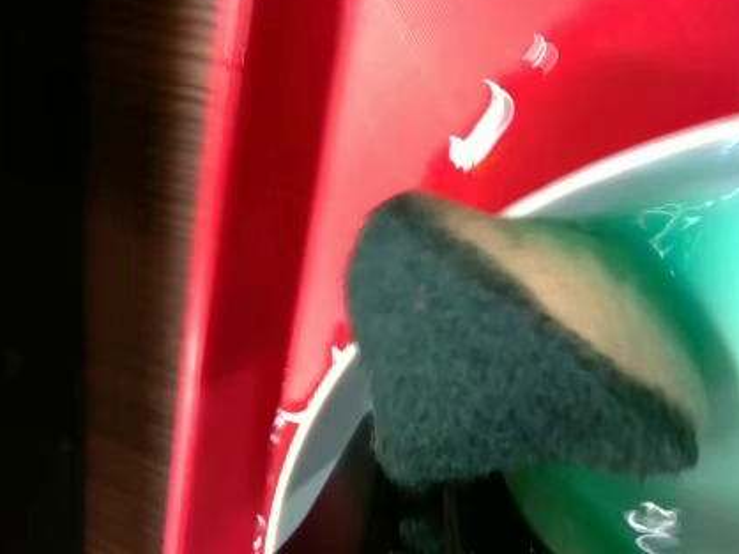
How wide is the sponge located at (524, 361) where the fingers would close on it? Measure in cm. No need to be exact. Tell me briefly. The sponge located at (524, 361) is approximately 3 centimeters in width.
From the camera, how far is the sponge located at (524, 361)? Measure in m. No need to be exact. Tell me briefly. The sponge located at (524, 361) has a depth from the camera of 0.07 meters.
